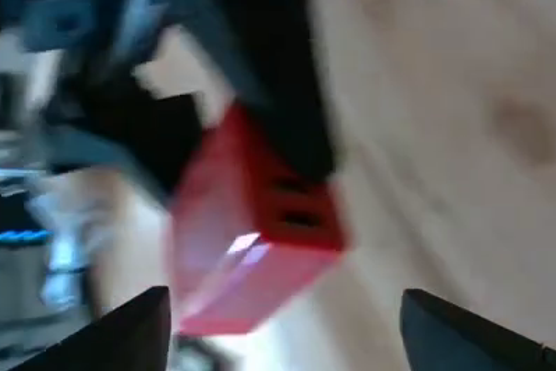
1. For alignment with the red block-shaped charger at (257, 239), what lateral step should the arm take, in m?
About 0.008 metres left, I think.
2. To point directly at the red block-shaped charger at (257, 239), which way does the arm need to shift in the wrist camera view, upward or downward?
Up.
